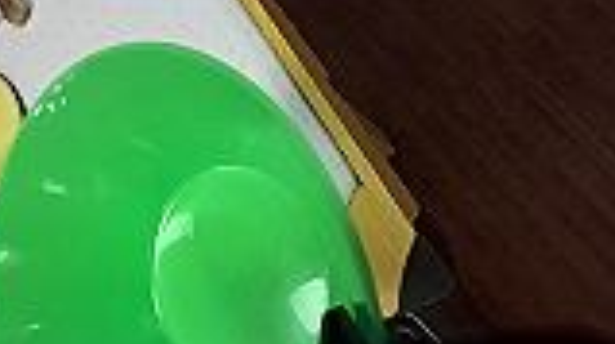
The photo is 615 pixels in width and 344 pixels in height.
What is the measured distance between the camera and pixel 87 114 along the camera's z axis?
15.7 centimetres

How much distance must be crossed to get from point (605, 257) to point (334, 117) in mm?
941

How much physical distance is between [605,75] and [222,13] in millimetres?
937

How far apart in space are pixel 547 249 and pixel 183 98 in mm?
1033

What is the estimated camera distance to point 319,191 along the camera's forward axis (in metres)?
0.11

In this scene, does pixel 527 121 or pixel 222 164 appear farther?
pixel 527 121

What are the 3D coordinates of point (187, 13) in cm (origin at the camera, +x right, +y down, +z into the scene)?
(-12.3, -16.3, 35.6)

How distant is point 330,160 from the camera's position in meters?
0.30

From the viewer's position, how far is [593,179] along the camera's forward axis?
0.86 m

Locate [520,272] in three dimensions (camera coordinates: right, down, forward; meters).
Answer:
(0.559, 0.265, 0.931)

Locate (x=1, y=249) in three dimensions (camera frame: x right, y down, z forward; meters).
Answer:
(-0.150, 0.038, 0.169)

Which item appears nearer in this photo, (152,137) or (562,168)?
(152,137)

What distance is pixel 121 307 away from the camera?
18.8 cm

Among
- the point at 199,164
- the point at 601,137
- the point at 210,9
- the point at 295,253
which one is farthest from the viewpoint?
the point at 601,137

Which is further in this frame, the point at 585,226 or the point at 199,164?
the point at 585,226

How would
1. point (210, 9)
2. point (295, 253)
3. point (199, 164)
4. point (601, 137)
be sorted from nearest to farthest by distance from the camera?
point (295, 253) → point (199, 164) → point (210, 9) → point (601, 137)

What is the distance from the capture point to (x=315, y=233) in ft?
0.47

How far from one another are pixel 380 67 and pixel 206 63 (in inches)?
37.34

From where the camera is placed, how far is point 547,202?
0.90 metres

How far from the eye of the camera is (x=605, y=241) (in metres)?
0.86

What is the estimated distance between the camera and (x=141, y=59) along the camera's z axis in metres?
0.14

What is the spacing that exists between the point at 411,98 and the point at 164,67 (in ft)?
3.05

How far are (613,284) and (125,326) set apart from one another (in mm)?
1085
